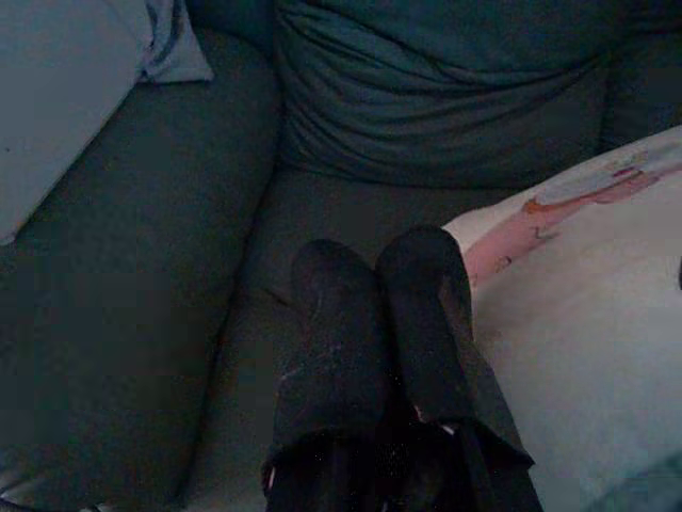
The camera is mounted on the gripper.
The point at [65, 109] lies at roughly 14.0 in from the camera.
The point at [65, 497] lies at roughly 10.7 in from the camera.
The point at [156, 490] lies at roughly 12.4 in from the camera.
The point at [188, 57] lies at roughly 19.5 in from the camera.
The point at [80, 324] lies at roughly 11.9 in from the camera.
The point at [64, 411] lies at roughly 11.0 in from the camera.
